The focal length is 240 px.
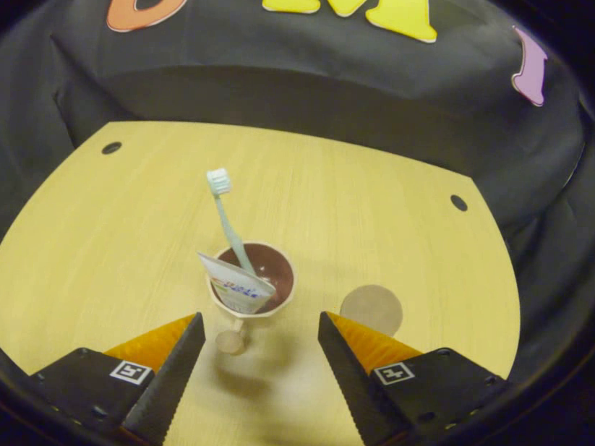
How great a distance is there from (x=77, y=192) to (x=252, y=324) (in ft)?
1.504

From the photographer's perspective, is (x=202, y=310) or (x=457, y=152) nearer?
(x=202, y=310)

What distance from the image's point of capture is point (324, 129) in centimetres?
52.4

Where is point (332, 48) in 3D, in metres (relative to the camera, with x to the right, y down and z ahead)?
(0.091, -0.409, 0.351)

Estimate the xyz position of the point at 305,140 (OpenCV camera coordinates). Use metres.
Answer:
(0.024, -0.224, 0.527)

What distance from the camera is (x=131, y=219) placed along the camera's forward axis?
1.014 ft

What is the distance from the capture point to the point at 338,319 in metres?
0.138

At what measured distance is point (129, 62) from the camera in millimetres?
350

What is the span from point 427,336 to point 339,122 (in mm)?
524

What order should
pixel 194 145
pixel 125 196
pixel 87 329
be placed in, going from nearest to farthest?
pixel 87 329 < pixel 125 196 < pixel 194 145

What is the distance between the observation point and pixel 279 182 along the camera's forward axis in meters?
0.419

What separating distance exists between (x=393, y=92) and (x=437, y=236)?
36.3 centimetres

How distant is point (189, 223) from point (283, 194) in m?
0.169

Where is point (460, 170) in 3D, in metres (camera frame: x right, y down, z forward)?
(0.489, -0.164, 0.547)

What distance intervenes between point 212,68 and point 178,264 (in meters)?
0.490

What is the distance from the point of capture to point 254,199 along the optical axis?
0.383m

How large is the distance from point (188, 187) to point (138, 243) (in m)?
0.145

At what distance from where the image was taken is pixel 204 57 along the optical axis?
37.2 centimetres

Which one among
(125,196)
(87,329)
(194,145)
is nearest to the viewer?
(87,329)

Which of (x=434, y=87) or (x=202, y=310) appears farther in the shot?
(x=434, y=87)

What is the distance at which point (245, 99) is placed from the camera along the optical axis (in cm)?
46.7

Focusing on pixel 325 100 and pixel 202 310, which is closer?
pixel 202 310

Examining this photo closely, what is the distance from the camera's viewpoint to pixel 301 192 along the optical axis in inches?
16.15
